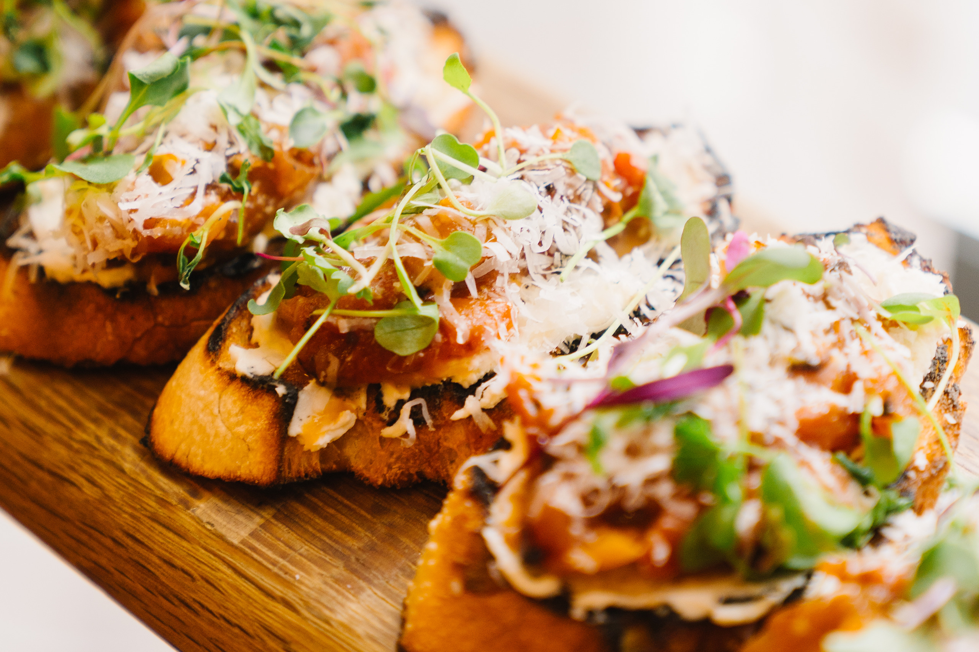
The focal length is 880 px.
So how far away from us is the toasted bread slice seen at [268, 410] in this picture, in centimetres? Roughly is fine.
14 cm.
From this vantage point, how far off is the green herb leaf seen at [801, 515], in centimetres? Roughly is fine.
10 cm.
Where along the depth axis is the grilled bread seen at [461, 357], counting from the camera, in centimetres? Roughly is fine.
14 cm.
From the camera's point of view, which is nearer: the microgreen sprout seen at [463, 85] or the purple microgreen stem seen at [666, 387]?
The purple microgreen stem.
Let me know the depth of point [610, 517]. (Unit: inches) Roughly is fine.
4 in.
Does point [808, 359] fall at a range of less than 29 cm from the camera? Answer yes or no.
Yes.
